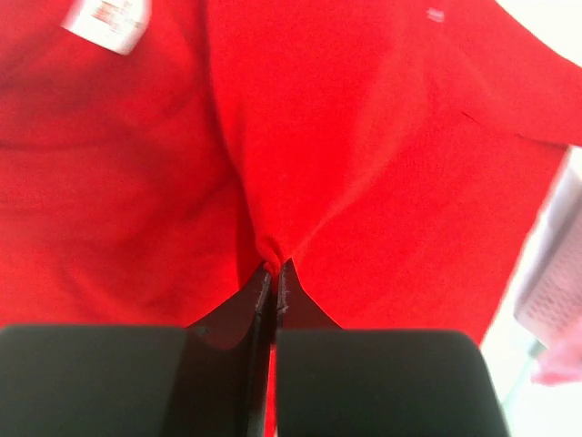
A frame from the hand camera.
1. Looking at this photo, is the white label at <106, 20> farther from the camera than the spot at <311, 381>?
Yep.
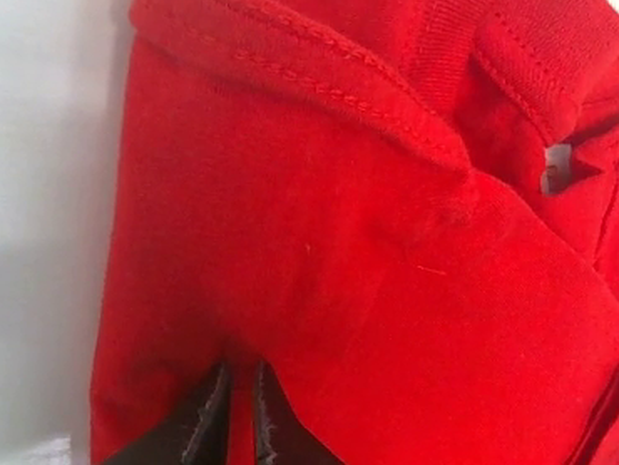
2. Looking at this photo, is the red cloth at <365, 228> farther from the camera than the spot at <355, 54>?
Yep.
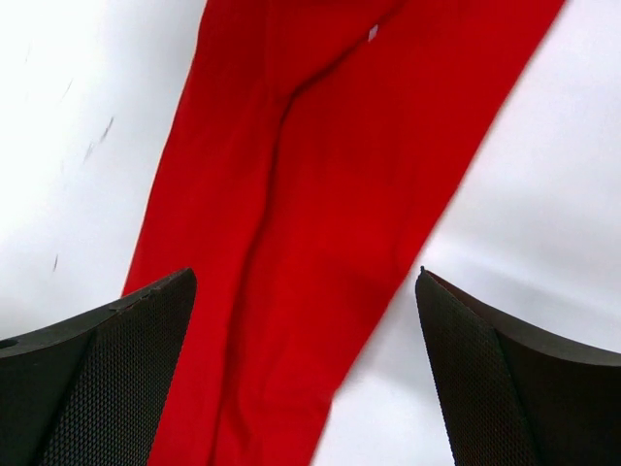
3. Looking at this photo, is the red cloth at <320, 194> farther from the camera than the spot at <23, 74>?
Nope.
